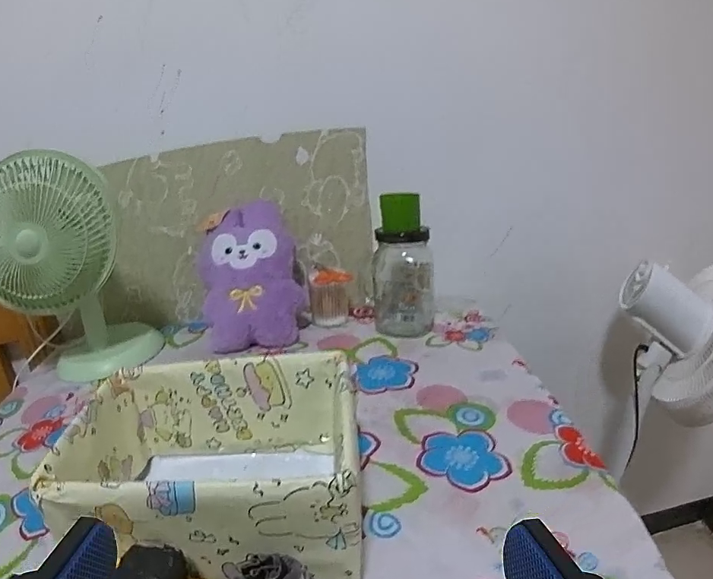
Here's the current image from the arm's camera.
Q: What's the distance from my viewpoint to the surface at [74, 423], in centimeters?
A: Roughly 27.1 centimeters from the viewpoint.
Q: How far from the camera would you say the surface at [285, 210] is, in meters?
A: Estimated at 0.704 meters.
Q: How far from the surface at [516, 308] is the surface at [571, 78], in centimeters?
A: They're about 41.6 centimeters apart.
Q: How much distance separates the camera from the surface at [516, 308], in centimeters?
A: It's roughly 77.6 centimeters from the lens.
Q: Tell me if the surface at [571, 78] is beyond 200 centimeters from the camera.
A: no
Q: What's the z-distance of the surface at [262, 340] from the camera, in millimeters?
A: Estimated at 606 millimeters.
